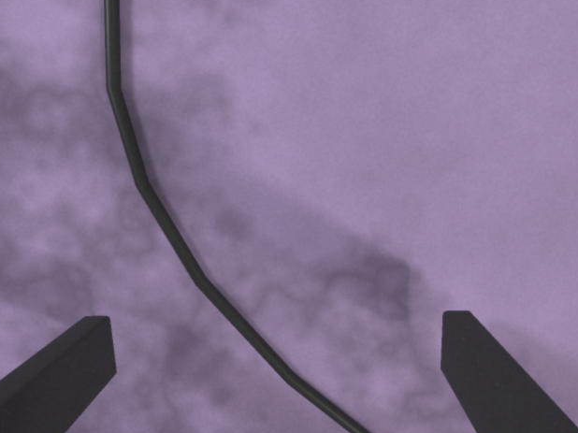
**So how far away from us is point (133, 398) in this picture (cm)?**
14.0 cm from the camera.

**What is the true 3D distance from point (132, 18) to point (151, 159) (cm)?**
Roughly 4.2 cm in a straight line.

**I want to know how far point (341, 164) is from the camera. (Unit: cm)**
I'd estimate 12.4 cm.

**What depth would a depth sensor at the camera report for point (151, 159) (cm)?**
Roughly 12.7 cm from the viewpoint.

**Range to point (349, 347) (cm)?**
13.3 cm or so.

